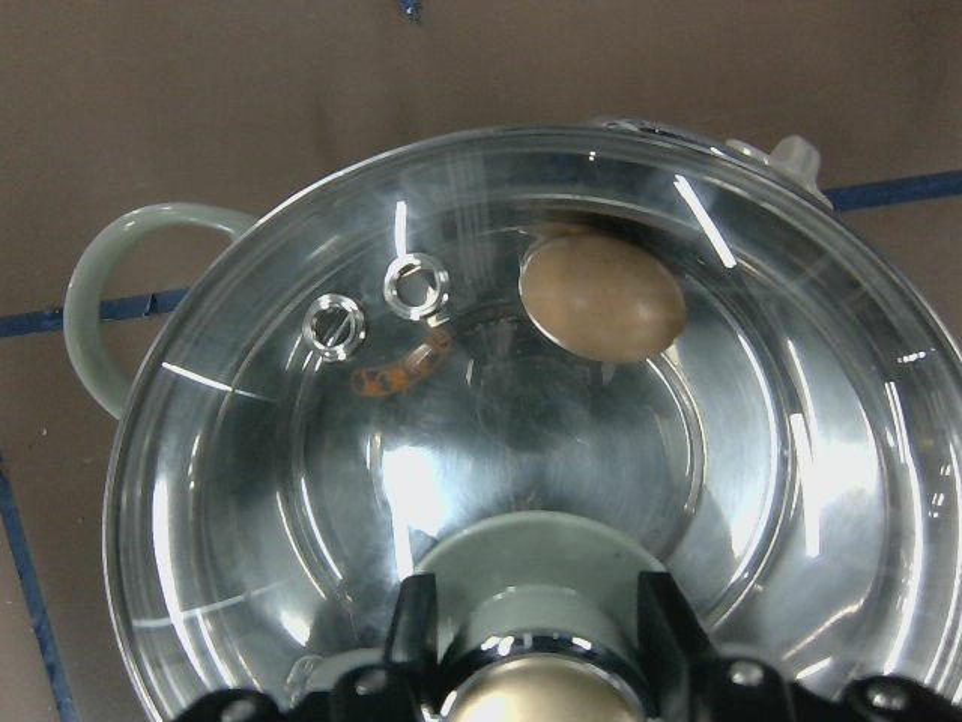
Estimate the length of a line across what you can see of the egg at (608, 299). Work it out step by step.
Physical span: about 5.8 cm
Opposite edges: (522, 269), (683, 326)
Span in pixels = sqrt((683 - 522)^2 + (326 - 269)^2) = 171 px
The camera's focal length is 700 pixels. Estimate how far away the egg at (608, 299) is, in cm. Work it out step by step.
Distance from the camera = focal length * physical span / span in pixels = 700 * 5.8 / 171 = 23.7 cm
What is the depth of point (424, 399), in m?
0.285
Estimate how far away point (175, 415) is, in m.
0.198
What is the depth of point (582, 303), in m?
0.233
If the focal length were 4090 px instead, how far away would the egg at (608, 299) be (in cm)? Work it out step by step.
Distance from the camera = focal length * physical span / span in pixels = 4090 * 5.8 / 171 = 138.7 cm
